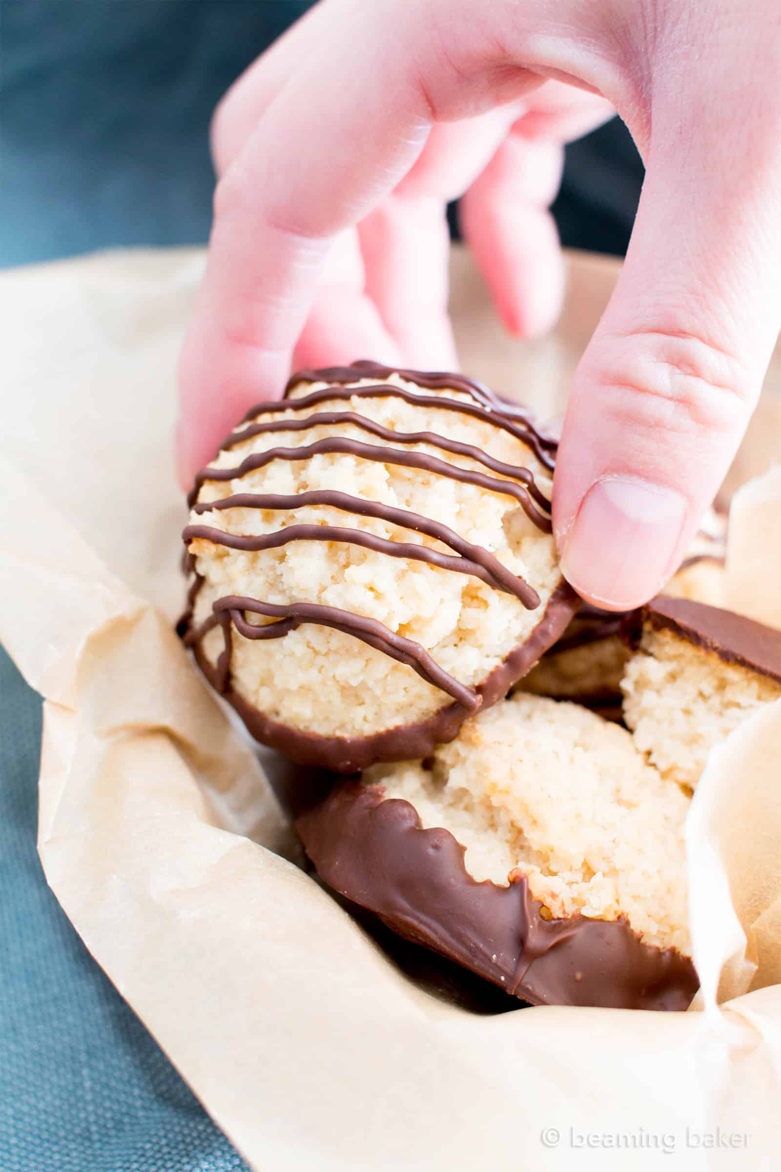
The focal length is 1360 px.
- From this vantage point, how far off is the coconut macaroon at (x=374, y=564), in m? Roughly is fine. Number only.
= 0.16
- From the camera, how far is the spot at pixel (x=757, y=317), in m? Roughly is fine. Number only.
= 0.15
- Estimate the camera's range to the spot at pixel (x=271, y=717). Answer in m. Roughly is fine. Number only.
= 0.17
